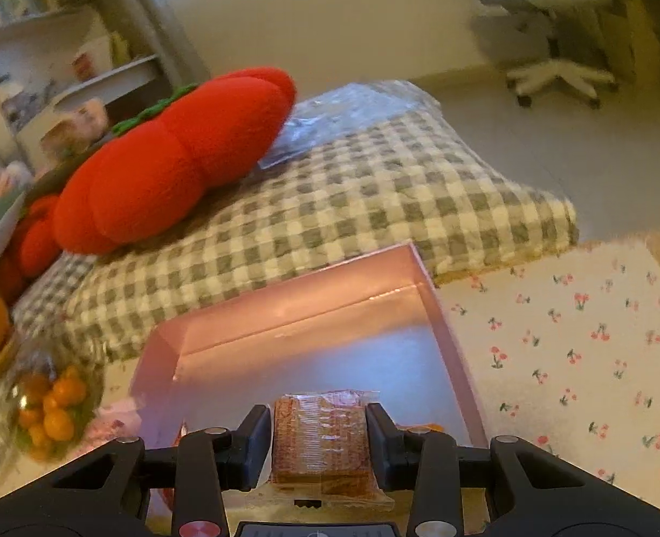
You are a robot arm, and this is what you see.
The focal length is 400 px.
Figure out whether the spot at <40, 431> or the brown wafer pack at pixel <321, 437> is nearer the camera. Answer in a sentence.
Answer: Between the brown wafer pack at pixel <321, 437> and the spot at <40, 431>, the one that comes first in depth is the brown wafer pack at pixel <321, 437>.
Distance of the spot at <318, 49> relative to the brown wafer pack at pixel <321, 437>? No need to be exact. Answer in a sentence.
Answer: From the brown wafer pack at pixel <321, 437> to the spot at <318, 49> it is 218 centimeters.
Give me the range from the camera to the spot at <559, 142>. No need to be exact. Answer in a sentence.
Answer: From the viewpoint of this photo, the spot at <559, 142> is 120 centimeters away.
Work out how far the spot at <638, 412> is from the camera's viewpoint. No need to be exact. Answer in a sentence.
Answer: The spot at <638, 412> sits 19 centimeters from the camera.
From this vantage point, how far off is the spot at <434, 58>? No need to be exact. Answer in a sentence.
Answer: From the lens, the spot at <434, 58> is about 188 centimeters away.
